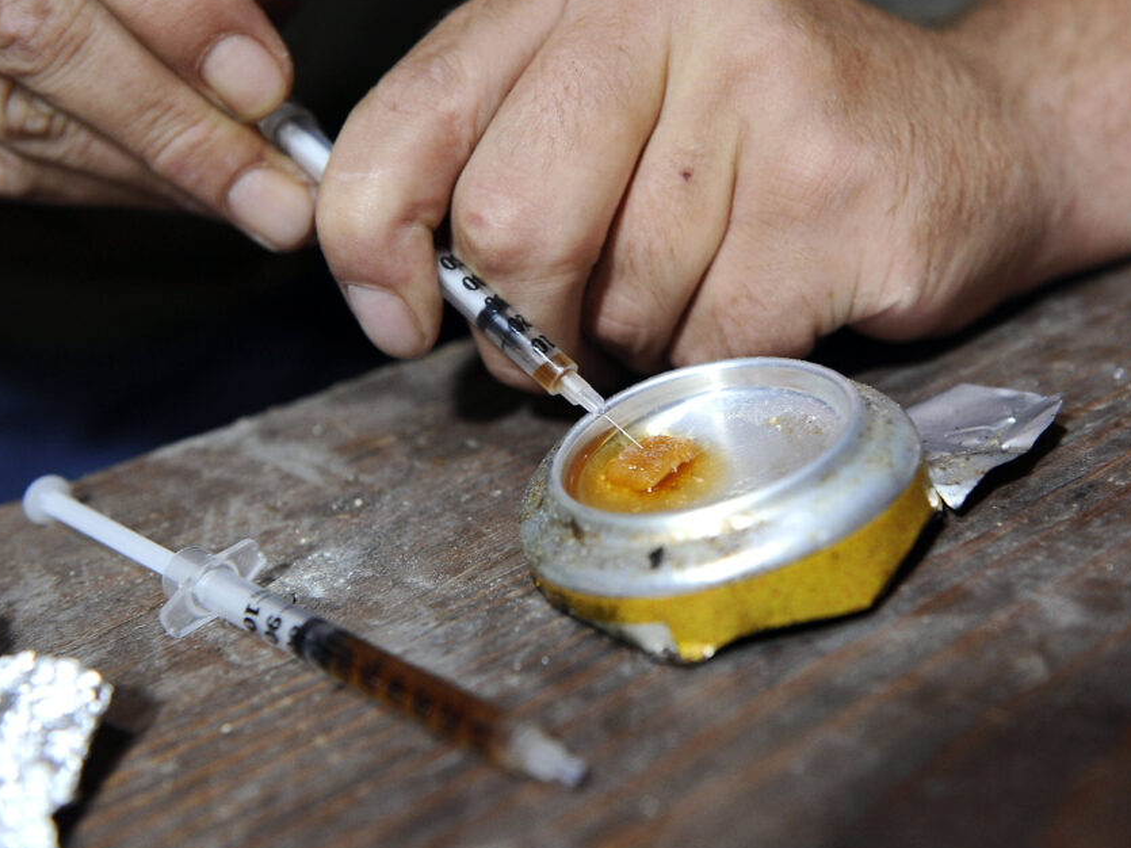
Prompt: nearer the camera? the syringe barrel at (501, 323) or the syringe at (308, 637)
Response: syringe

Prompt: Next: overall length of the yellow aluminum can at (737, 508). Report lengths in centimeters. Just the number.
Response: 5.9

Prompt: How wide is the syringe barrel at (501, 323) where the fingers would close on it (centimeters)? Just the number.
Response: 0.8

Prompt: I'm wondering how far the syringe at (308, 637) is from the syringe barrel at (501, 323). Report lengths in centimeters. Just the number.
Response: 7.4

